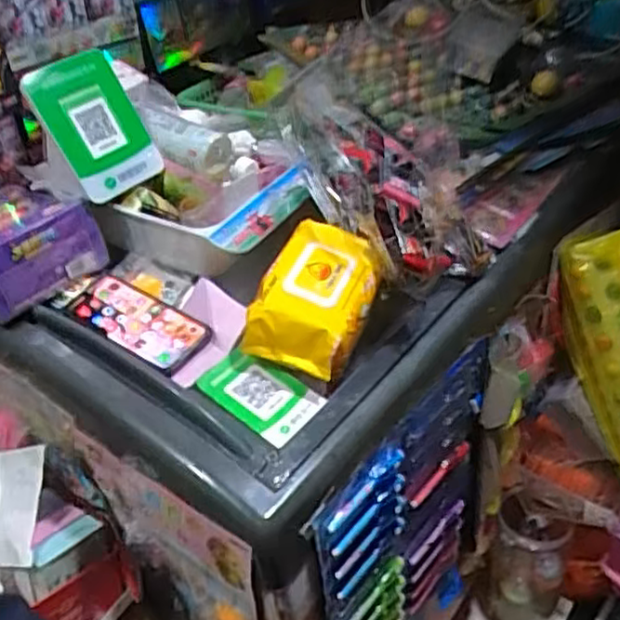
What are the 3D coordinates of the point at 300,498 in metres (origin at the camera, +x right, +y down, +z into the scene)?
(-0.009, 0.178, 0.649)

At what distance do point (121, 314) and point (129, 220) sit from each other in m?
0.114

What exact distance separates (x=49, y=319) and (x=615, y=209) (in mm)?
940

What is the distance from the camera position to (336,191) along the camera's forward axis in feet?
2.761

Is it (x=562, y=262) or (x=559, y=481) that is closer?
(x=562, y=262)

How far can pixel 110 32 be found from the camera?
3.095 ft

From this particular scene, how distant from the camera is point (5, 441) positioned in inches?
32.35

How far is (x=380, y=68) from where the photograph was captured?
45.21 inches

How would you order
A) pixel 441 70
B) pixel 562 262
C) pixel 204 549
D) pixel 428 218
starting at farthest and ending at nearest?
pixel 441 70 > pixel 562 262 > pixel 428 218 > pixel 204 549

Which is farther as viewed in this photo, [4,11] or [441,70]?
[441,70]

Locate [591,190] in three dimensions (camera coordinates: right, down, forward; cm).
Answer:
(46.8, -19.9, 115.2)

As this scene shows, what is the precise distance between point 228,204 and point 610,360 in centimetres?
63.2

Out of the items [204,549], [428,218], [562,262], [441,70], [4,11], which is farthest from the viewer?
[441,70]

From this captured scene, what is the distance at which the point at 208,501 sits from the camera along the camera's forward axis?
64.3 cm

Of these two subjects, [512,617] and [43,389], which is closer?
[43,389]

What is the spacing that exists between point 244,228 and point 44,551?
412mm

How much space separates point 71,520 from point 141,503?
10.8 cm

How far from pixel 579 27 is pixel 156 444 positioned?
47.74 inches

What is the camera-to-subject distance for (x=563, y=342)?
1.066 m

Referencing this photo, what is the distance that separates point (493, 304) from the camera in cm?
90.1

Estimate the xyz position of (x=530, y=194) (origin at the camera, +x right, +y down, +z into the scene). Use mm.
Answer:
(338, -177, 1065)

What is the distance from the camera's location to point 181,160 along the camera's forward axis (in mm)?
831

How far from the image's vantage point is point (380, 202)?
31.13 inches
